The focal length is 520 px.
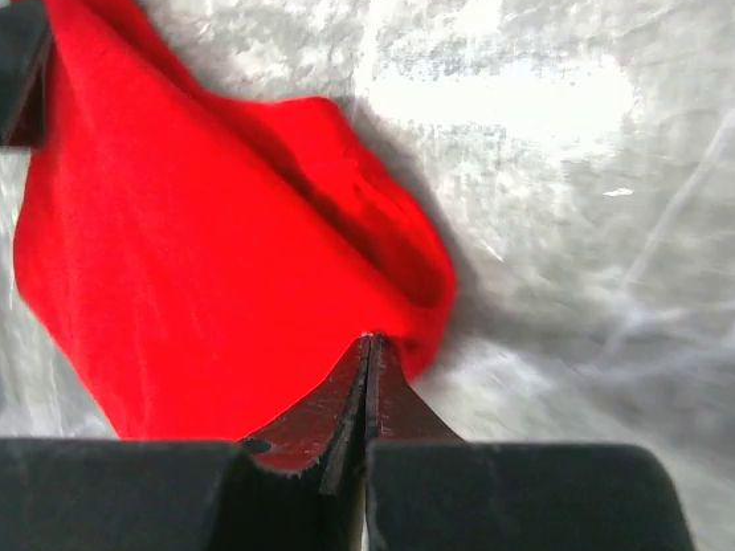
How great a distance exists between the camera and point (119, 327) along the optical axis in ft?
0.818

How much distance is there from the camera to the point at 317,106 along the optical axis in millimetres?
163

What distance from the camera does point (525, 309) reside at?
143 millimetres

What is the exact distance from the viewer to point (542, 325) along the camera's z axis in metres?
0.140

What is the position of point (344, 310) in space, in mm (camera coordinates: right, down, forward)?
(-7, 11, 164)

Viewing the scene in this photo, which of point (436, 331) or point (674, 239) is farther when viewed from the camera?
point (436, 331)

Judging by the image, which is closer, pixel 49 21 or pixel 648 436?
pixel 648 436

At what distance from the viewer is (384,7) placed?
14.7 centimetres

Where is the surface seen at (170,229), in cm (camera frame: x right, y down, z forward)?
(-7.7, -1.8, 20.6)

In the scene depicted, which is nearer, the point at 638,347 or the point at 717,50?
the point at 717,50

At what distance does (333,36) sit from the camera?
0.530 feet

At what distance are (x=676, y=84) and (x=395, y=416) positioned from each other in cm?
8.9

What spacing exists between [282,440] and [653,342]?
0.306 feet

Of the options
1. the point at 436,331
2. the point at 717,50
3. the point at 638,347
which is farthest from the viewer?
the point at 436,331

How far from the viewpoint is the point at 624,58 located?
0.364 feet

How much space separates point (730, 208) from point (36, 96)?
0.937 ft

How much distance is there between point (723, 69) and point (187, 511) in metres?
0.120

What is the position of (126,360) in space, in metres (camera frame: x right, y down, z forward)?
(-0.115, 0.041, 0.252)

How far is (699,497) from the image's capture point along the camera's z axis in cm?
12.4

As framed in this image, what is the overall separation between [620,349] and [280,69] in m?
0.139

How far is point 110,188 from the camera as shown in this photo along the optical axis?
0.229 metres

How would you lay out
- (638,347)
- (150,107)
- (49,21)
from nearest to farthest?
(638,347) < (150,107) < (49,21)

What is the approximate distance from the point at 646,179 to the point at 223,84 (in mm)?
156
